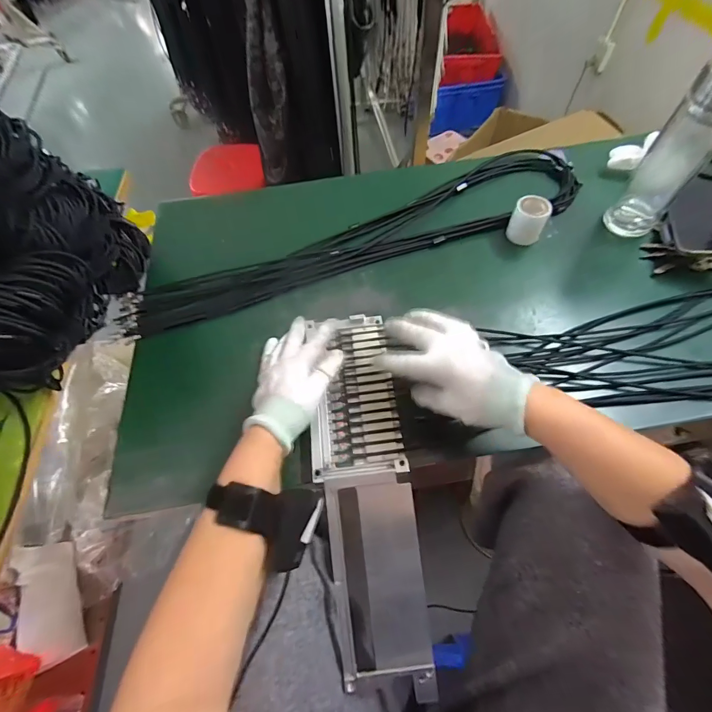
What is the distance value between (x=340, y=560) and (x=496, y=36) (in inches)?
94.44

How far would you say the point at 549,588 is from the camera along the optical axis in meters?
0.356

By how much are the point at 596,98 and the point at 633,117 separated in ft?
0.666

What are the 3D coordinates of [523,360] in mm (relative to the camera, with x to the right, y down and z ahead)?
(203, 6, 438)

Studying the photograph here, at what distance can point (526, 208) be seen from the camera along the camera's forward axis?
50.6 centimetres

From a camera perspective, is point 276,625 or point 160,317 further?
point 160,317

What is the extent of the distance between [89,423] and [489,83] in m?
2.243

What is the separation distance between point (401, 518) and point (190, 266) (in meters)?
0.512

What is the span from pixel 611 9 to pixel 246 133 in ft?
4.299

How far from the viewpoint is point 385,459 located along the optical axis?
38.0 cm

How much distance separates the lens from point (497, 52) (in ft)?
5.853

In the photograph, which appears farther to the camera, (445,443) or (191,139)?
(191,139)

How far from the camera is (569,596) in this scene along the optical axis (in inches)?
13.57

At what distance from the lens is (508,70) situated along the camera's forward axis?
5.869ft

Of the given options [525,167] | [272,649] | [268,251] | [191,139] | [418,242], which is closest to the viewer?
[272,649]

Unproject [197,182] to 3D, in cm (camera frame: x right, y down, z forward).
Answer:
(-55.5, -61.0, 126.6)

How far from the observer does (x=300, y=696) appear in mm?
329

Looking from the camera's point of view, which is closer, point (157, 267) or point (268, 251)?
point (157, 267)

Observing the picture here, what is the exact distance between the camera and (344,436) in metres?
0.400

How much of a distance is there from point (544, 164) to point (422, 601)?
0.658m

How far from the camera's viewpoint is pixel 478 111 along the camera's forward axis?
6.306 feet

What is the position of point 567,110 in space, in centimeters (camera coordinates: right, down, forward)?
(85.4, -99.1, 145.4)

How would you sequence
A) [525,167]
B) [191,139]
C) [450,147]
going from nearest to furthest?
[525,167], [450,147], [191,139]
